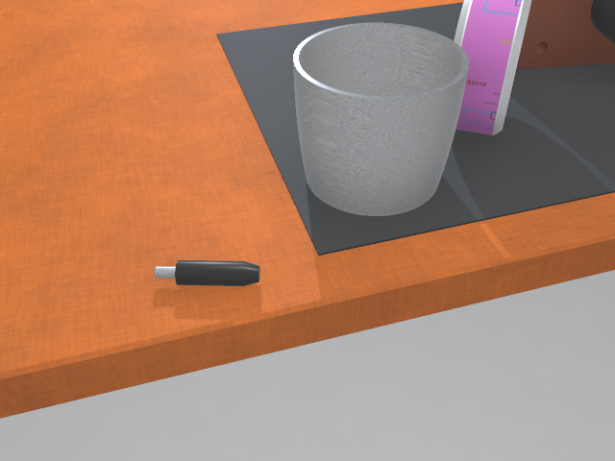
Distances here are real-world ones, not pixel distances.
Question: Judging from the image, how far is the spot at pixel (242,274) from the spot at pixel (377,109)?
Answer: 9.6 centimeters

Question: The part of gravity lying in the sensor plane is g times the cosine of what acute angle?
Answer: 41°

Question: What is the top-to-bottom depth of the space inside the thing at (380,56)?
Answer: 6.8 centimeters

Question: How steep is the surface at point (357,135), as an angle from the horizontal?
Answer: 88°

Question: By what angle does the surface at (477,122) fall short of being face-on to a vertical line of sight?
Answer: 59°

